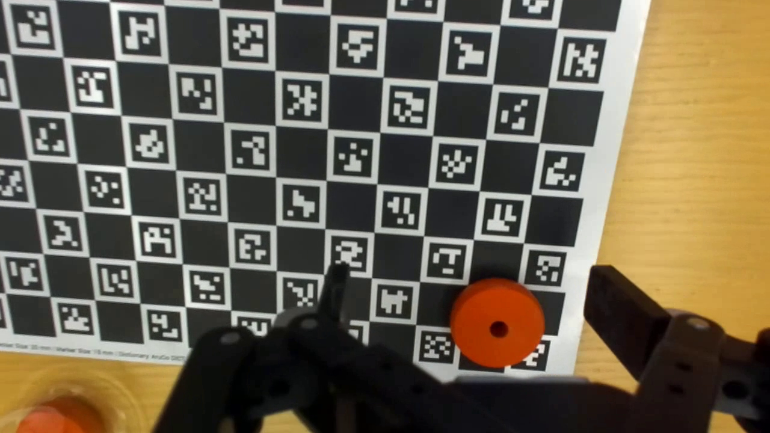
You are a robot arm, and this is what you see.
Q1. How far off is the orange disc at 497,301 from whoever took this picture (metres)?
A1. About 0.174 m.

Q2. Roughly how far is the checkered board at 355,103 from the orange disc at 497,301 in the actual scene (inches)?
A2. Around 3.7 in, point to point.

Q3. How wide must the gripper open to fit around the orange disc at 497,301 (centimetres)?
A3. 3.8 cm or so.

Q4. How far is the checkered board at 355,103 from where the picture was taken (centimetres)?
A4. Close to 16.5 cm.

